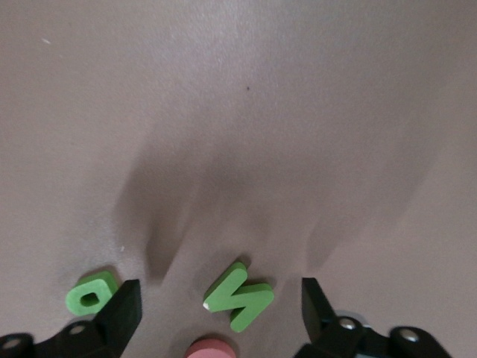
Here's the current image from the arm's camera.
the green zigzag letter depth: 160 millimeters.
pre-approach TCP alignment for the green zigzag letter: Right by 11 millimeters; down by 4 millimeters.
